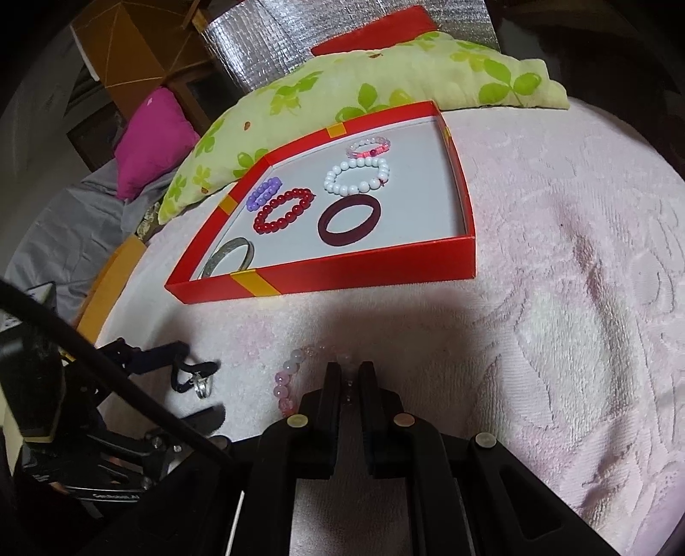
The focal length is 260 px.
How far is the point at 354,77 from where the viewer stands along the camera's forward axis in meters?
0.29

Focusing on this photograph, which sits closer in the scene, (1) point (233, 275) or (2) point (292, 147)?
(1) point (233, 275)

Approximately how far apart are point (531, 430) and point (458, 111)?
39.4cm

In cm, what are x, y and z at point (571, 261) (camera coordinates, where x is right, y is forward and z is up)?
(13.0, 11.0, 2.3)

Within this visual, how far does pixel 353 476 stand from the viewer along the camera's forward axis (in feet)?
0.32

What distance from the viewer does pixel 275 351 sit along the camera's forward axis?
154mm

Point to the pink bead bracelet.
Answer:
[287,376]

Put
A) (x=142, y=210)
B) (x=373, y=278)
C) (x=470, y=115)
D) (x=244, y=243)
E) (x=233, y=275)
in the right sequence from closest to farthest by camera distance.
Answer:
(x=373, y=278) → (x=233, y=275) → (x=244, y=243) → (x=470, y=115) → (x=142, y=210)

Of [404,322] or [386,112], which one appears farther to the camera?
[386,112]

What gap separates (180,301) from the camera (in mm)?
253

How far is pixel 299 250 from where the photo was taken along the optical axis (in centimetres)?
19.6

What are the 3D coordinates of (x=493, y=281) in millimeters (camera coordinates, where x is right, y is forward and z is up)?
(78, 125, 11)

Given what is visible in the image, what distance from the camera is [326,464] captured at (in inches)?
2.62

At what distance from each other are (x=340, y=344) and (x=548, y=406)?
10.7cm

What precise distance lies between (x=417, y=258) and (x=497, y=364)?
6.3 cm

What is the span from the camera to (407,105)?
0.848 ft

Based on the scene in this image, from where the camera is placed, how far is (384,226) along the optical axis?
0.17 m

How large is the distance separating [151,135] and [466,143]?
94.9 cm
